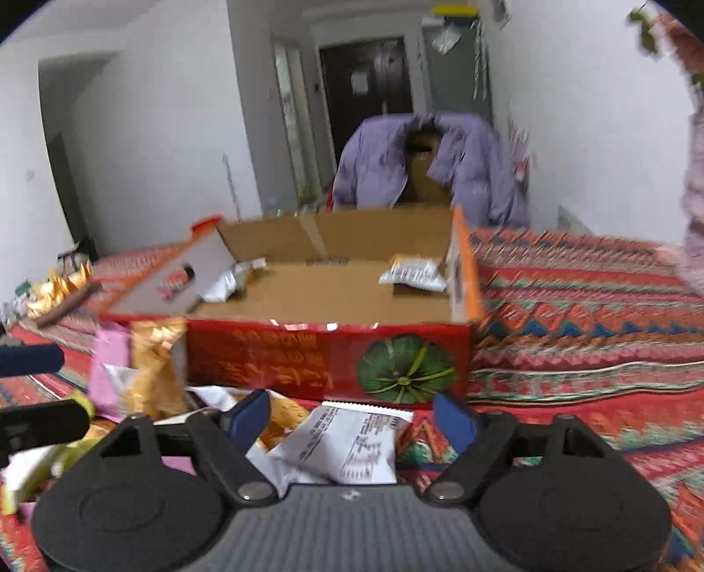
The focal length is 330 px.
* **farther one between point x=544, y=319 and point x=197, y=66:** point x=197, y=66
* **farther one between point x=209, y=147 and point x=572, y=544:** point x=209, y=147
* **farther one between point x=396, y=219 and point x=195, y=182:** point x=195, y=182
